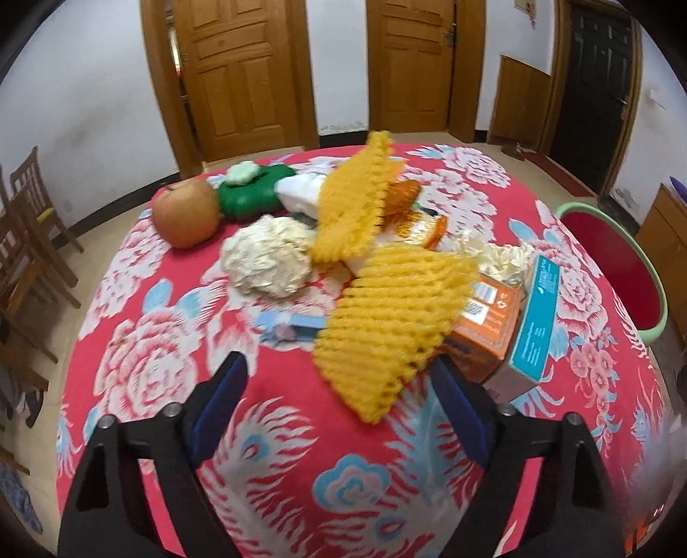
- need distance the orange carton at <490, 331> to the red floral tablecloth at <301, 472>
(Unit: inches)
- ~4.5 in
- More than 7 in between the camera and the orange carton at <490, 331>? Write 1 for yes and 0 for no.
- 0
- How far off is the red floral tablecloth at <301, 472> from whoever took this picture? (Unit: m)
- ~0.108 m
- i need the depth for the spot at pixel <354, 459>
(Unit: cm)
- ~11.3 cm
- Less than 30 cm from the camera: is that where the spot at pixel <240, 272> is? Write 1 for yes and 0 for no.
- 1
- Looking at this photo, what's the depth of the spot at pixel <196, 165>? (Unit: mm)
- ~1576 mm
